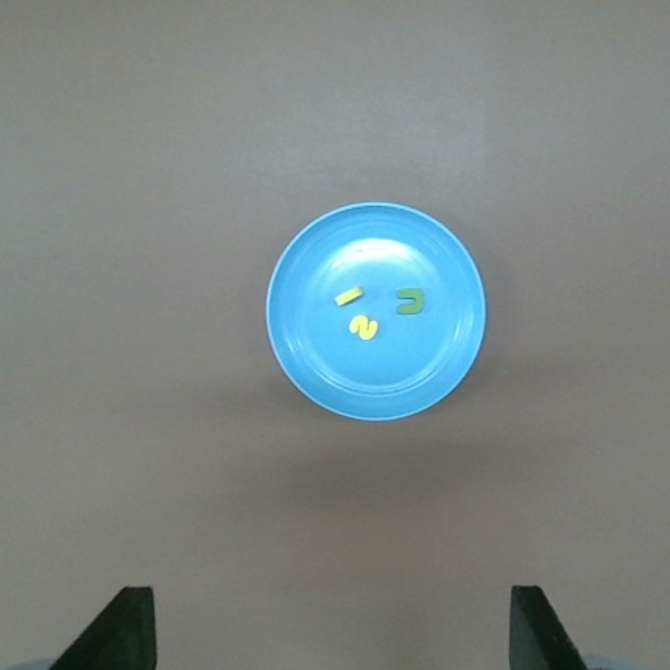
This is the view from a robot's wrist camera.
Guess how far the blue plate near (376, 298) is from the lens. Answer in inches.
22.1
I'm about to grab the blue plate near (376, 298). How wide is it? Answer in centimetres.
19.8
